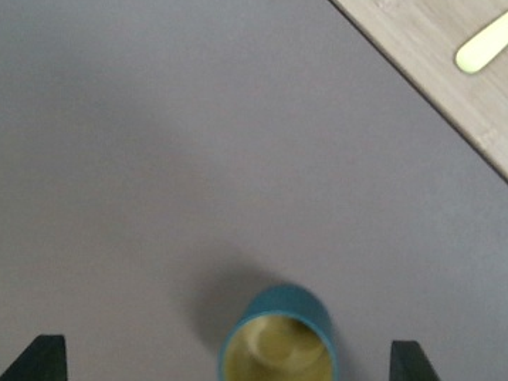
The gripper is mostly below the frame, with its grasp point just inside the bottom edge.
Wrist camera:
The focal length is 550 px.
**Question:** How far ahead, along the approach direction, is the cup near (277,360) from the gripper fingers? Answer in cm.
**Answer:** 27.9 cm.

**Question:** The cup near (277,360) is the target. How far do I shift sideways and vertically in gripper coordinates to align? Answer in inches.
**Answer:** 0.8 in right, 5.0 in down.

